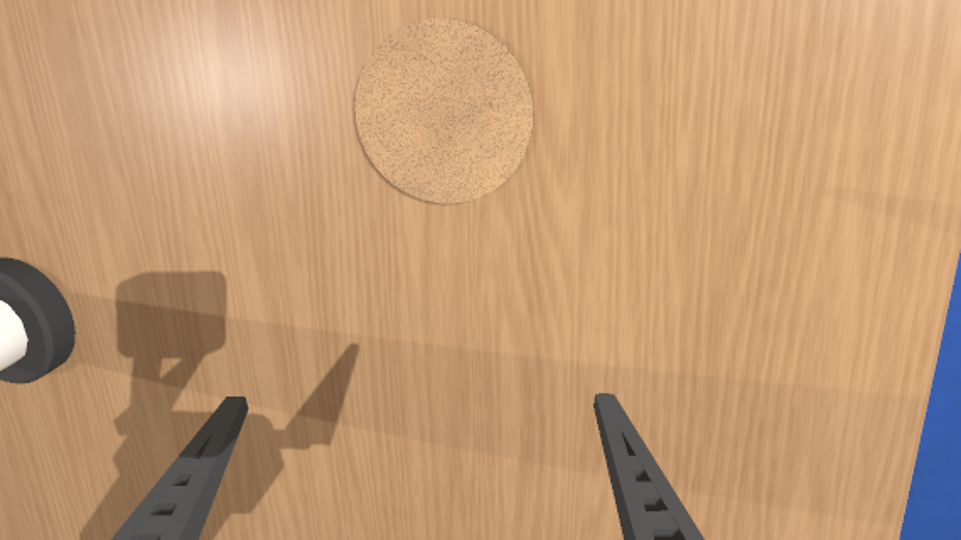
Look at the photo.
Distance from the fingertips to the coaster located at (444, 110): 18.7 centimetres.
Only counting the approach direction, the spot at pixel (96, 414) is forward of the fingertip plane by 19.6 centimetres.
Counting only the direction the gripper points, the spot at pixel (137, 289) is ahead of the jaw tips by 20.9 centimetres.
The along-axis distance from the fingertips to the spot at pixel (860, 243) works out to 13.2 centimetres.
To center the spot at pixel (96, 414) on the tool axis, the gripper moves 26.5 centimetres left and 24.4 centimetres down.
